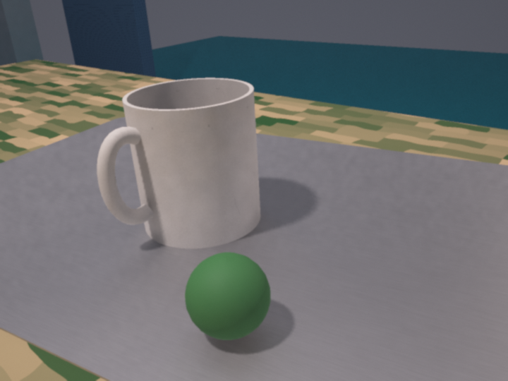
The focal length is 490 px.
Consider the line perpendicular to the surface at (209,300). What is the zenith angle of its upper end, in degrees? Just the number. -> 63
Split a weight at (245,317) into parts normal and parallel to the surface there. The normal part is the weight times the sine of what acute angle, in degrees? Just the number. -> 1
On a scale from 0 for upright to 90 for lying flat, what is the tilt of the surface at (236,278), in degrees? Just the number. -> 54
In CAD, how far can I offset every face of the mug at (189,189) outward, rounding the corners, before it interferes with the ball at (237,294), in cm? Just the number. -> 5.9
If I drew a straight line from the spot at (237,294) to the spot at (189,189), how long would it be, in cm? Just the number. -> 9.7
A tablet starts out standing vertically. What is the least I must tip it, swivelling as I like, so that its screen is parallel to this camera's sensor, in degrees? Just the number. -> 25
